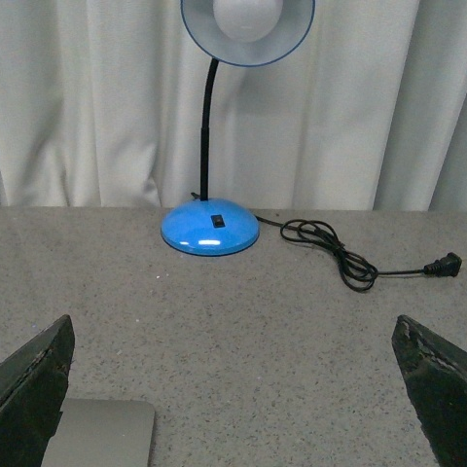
Question: In which lateral direction, left or right, does the lamp located at <242, 33> sit relative to the gripper? Reply in plain English.
Answer: From the hand's current position, the lamp located at <242, 33> is to the right.

Question: gripper pushed 26 inches where it points... still short of the lamp located at <242, 33>?
Answer: No.

Question: In the gripper frame, how far must I translate up or down so I'm aligned with the lamp located at <242, 33>? Reply in plain English.
Answer: To line the gripper up with the lamp located at <242, 33> in its own frame, it must move 2 inches up.

